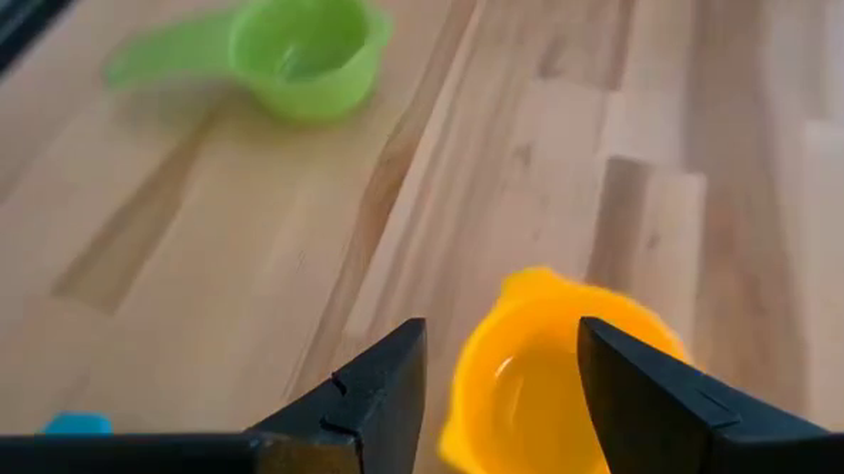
[INFO] axial distance tip to the short handle located at 181,50: 5 in
[INFO] gripper line-up move for the short handle located at 181,50: Left by 6 in; up by 3 in
